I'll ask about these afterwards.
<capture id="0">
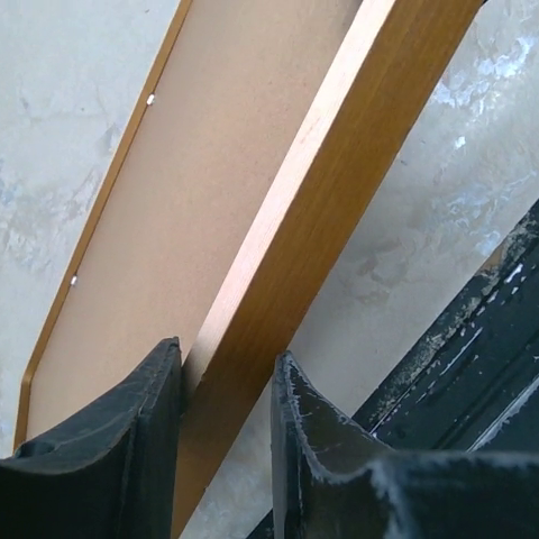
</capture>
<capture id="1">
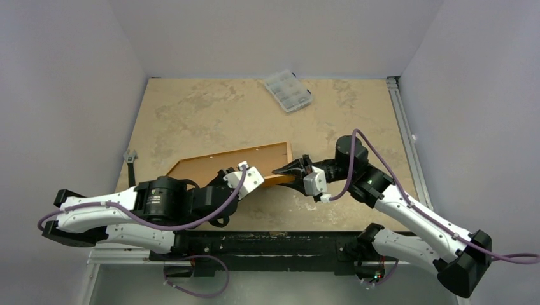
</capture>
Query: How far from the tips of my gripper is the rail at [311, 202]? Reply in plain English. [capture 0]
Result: 5.7cm, roughly.
